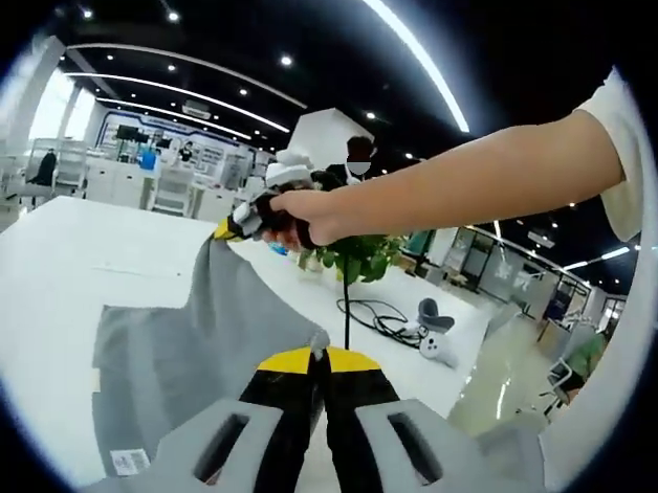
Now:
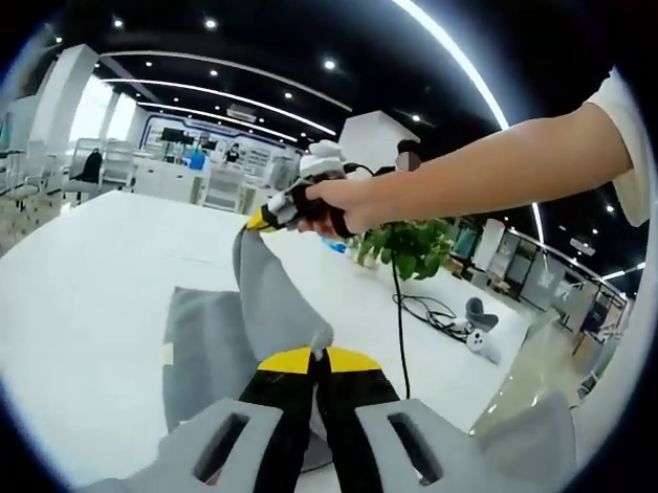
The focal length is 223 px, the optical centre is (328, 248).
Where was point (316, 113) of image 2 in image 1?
[271, 110]
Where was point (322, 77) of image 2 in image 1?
[278, 74]
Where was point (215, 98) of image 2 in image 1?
[171, 95]
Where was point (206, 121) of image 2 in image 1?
[162, 119]
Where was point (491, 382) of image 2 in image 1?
[450, 389]
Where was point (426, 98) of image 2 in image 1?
[384, 97]
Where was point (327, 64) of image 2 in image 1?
[284, 60]
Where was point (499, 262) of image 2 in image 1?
[454, 256]
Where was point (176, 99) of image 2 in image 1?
[134, 95]
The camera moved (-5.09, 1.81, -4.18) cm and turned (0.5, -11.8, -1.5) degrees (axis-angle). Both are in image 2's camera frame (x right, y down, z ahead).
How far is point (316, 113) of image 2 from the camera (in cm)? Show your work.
Match in image 1: (271, 110)
Lens distortion: too large to triangulate
Depth ≈ 443.3 cm
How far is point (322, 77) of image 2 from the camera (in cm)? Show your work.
Match in image 1: (278, 74)
Lens distortion: too large to triangulate
Depth ≈ 287.0 cm
